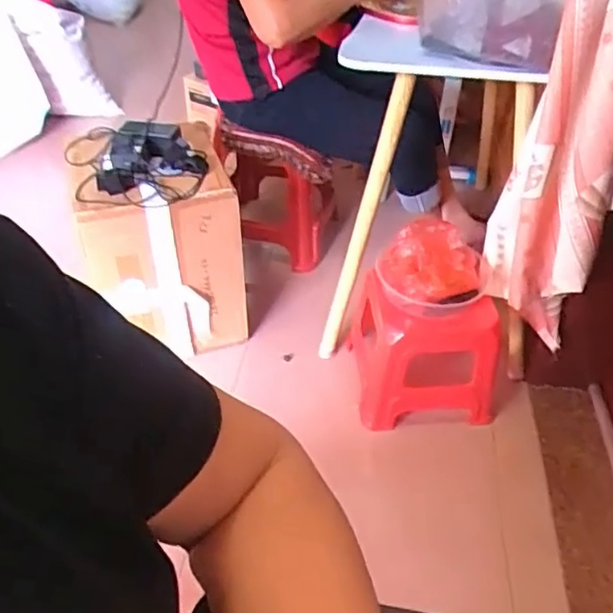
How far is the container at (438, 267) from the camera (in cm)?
125.4
